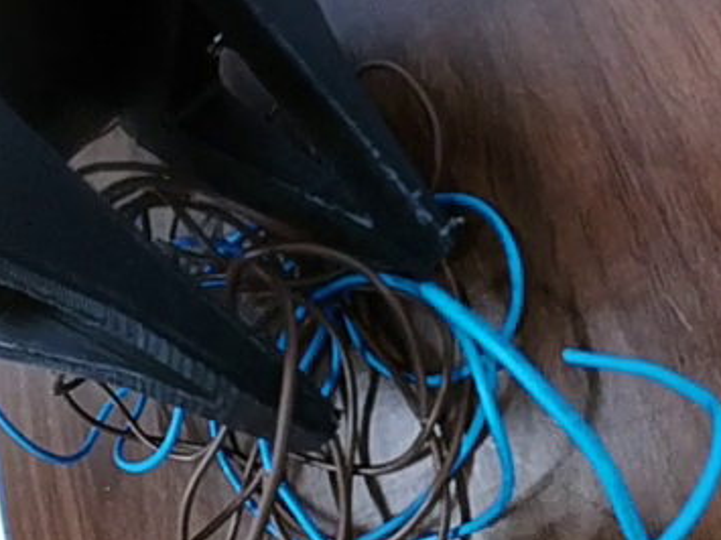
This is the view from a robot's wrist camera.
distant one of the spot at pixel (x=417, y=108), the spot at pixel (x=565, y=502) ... The spot at pixel (x=417, y=108)
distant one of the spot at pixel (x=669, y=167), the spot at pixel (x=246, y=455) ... The spot at pixel (x=246, y=455)
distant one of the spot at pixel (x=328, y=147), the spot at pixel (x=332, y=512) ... The spot at pixel (x=332, y=512)
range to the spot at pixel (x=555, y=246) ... 0.113 meters
